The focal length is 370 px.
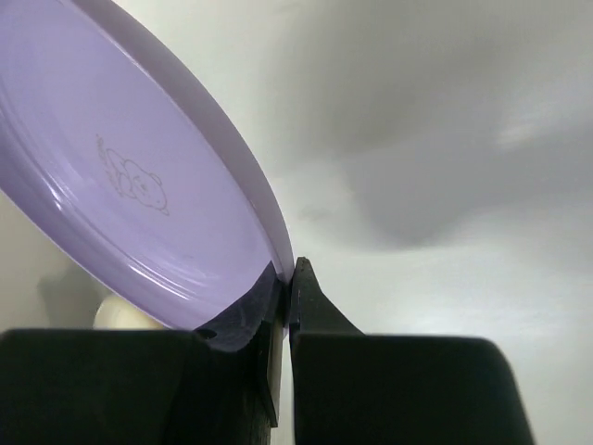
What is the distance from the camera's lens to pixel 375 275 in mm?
294

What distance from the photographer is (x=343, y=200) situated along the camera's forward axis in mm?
295

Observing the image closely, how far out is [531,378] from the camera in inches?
9.44

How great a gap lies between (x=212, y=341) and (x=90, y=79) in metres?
0.120

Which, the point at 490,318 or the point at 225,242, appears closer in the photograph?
the point at 225,242

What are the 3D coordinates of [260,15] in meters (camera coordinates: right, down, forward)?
(-0.036, -0.168, 0.297)

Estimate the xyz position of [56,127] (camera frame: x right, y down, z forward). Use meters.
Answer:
(-0.122, -0.045, 0.176)

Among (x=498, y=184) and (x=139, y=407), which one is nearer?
(x=139, y=407)

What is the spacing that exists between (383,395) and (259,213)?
3.27 inches

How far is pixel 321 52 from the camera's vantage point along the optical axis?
273mm

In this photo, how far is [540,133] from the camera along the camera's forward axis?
0.203 metres

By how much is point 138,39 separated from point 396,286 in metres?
0.244

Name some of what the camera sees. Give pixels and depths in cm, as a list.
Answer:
- lilac plate (121, 184): 18.5 cm

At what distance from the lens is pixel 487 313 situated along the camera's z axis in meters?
0.247

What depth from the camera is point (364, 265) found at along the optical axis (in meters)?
0.298

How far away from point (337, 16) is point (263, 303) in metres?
0.236

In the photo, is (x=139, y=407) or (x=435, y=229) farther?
(x=435, y=229)

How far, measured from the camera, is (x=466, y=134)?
226 millimetres
